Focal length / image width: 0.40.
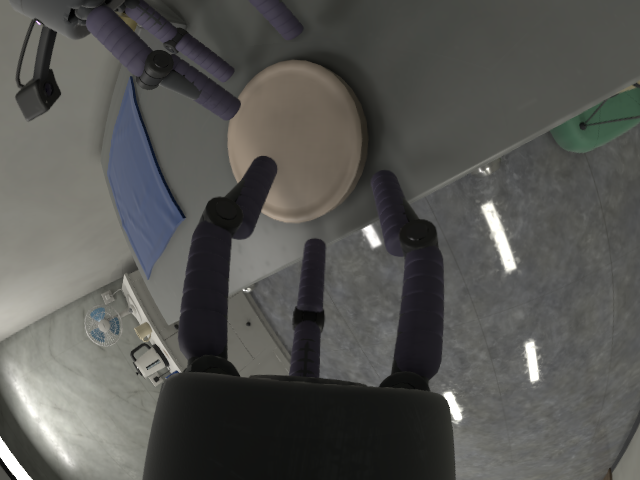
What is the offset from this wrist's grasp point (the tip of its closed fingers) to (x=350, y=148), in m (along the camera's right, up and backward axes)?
(0.016, 0.036, -0.002)

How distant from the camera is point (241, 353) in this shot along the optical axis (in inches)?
62.43

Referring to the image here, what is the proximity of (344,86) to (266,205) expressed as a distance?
0.316ft

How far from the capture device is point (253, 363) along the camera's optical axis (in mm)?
1615

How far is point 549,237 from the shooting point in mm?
750

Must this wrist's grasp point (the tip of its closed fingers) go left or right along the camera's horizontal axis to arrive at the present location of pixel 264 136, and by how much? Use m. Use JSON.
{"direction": "left", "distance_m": 0.037}

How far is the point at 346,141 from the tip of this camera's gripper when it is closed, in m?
0.042

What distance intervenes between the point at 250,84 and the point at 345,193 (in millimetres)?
102

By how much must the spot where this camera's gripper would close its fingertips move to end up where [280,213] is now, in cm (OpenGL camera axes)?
(-2.7, 0.4, -4.2)

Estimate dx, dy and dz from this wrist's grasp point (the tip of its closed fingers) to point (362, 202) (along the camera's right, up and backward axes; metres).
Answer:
(0.025, 0.008, -0.020)

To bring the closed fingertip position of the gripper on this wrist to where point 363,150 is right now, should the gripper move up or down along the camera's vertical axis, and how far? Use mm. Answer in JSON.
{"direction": "up", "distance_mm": 35}

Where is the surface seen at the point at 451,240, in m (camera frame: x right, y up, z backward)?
(0.574, -0.002, -1.001)

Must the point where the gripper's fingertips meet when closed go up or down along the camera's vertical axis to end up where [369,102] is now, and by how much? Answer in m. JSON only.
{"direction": "up", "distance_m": 0.063}

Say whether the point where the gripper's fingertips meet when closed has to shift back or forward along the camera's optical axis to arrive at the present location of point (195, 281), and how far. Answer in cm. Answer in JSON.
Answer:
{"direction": "back", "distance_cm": 6.6}

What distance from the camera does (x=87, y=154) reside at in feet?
1.335

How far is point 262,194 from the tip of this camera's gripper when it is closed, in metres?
0.037

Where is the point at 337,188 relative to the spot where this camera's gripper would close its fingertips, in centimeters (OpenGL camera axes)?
(1.0, 1.5, -1.3)

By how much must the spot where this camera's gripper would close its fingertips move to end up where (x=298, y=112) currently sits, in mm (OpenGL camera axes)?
(-13, 62, -9)

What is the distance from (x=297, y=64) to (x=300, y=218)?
0.324ft

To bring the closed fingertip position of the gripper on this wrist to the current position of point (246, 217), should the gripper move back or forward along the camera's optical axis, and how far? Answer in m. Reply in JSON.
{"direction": "back", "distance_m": 0.042}
